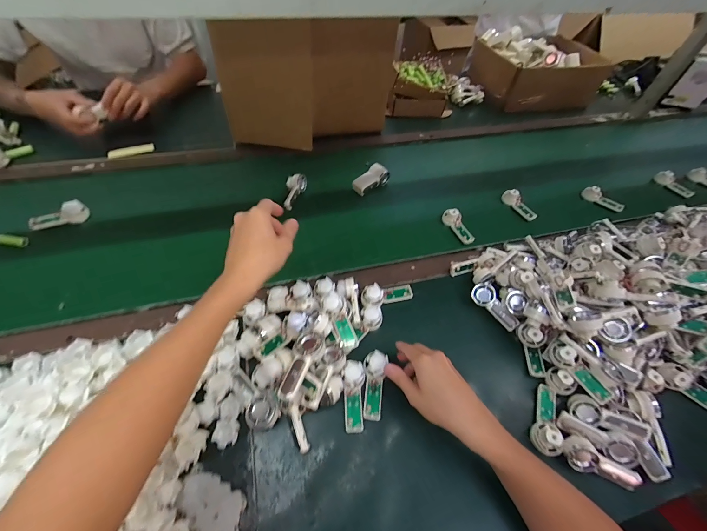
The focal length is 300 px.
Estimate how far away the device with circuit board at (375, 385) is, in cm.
44.1
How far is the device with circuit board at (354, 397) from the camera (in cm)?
42.9
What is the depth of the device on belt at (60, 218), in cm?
60.1
